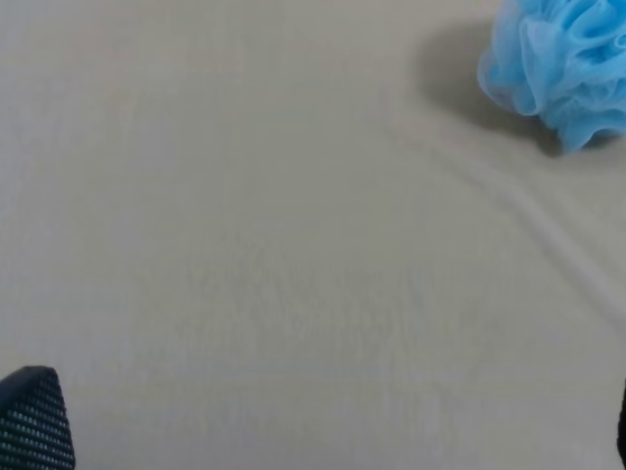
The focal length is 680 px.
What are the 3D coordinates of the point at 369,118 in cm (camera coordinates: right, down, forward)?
(4.1, -8.4, 49.5)

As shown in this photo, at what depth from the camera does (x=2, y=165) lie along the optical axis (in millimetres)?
464

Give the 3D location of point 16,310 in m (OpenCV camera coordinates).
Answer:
(-0.171, 0.044, 0.401)

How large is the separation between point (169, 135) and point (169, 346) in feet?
0.536

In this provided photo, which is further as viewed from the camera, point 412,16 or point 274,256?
point 412,16

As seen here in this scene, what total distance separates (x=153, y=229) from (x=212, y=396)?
121 millimetres

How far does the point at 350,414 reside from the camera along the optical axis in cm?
36.7

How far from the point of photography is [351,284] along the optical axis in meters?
0.414

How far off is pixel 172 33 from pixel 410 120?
201 millimetres

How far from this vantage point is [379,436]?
1.182 ft

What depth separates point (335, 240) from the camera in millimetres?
433

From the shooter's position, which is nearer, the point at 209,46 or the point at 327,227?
the point at 327,227

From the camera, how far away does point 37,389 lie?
10.9 centimetres

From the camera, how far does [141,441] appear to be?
35.7cm

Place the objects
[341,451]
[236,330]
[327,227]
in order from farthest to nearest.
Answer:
1. [327,227]
2. [236,330]
3. [341,451]

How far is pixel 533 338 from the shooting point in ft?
1.298

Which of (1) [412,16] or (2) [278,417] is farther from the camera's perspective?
(1) [412,16]

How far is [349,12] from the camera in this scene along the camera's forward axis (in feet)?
1.844

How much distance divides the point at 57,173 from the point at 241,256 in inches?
5.53

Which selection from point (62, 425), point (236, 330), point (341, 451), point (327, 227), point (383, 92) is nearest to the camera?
point (62, 425)

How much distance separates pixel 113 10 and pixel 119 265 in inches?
9.63

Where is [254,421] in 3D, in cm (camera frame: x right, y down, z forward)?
(-3.1, 9.9, 36.4)
